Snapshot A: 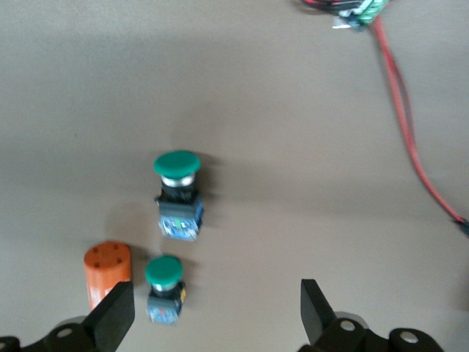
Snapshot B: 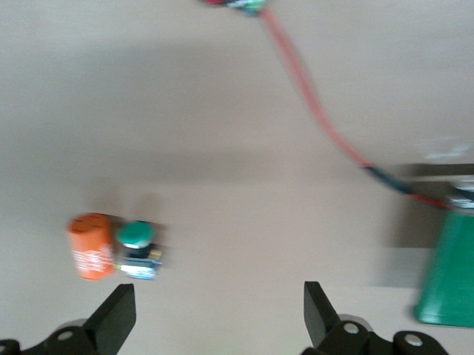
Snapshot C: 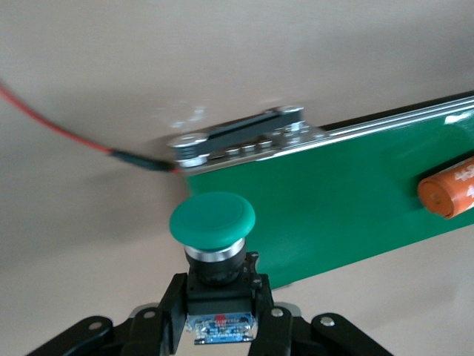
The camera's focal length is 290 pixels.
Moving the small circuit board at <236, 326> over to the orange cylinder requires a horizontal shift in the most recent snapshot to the right.
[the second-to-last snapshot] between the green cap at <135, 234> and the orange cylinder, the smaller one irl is the green cap.
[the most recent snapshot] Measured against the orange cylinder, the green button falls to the left in the image.
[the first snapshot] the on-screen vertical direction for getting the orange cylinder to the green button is up
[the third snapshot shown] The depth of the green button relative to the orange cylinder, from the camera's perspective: closer.
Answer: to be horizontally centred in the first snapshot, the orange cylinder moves right.
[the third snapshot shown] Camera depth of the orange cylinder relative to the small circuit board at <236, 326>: farther.
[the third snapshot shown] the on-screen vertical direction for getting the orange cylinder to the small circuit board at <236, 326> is down
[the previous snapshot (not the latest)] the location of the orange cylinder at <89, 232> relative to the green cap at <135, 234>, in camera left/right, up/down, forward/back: 0.053 m to the left, 0.004 m up and 0.010 m back
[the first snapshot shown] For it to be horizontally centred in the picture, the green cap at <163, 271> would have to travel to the right.
